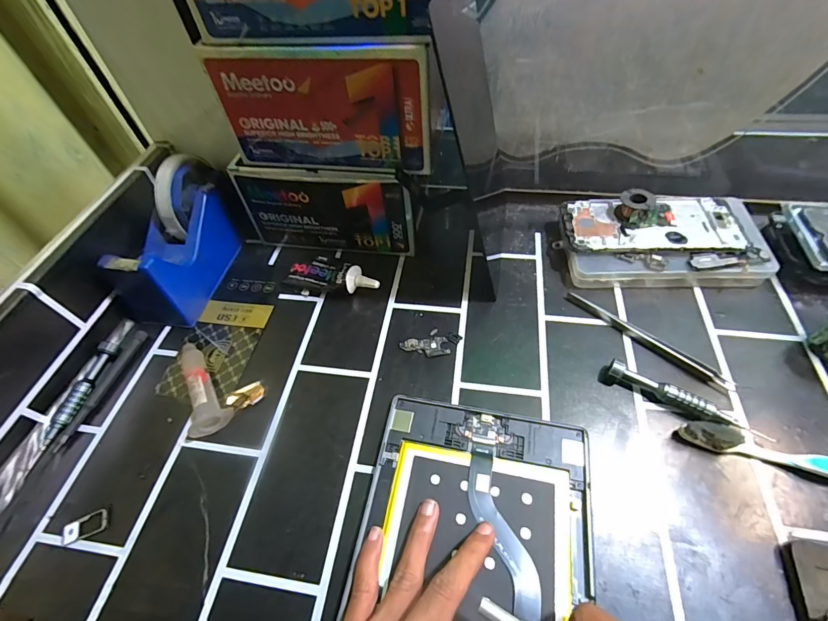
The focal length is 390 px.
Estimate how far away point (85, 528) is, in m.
0.269
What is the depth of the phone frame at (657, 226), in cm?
37.4
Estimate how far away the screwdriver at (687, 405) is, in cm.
29.0
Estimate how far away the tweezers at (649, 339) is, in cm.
33.0
